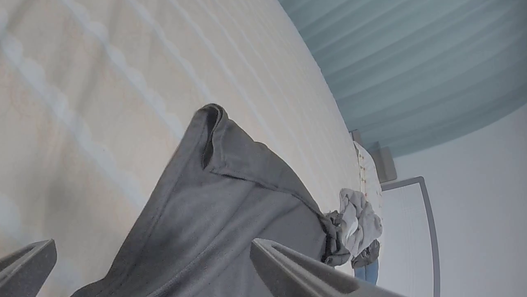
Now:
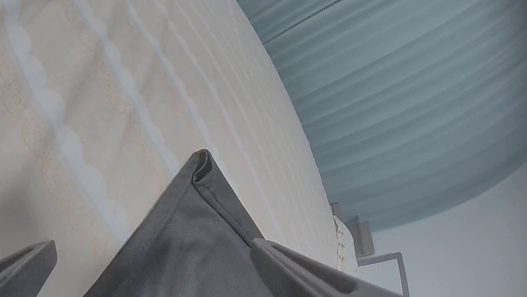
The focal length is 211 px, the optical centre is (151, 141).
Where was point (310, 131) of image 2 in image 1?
[321, 59]
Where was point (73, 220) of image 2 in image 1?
[128, 101]
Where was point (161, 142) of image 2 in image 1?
[177, 54]
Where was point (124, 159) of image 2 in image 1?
[154, 64]
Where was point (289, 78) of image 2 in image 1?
[293, 8]
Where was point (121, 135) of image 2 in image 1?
[148, 49]
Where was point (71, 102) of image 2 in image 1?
[110, 29]
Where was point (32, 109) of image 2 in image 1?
[86, 35]
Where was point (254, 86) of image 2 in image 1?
[253, 14]
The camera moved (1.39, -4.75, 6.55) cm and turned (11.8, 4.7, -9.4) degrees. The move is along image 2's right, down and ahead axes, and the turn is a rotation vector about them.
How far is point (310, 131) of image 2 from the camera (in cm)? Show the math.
Same point in image 1: (321, 59)
Lens distortion: too large to triangulate
Estimated depth ≈ 122.4 cm
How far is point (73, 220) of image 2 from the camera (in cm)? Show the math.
Same point in image 1: (128, 101)
Lens distortion: too large to triangulate
Estimated depth ≈ 11.7 cm
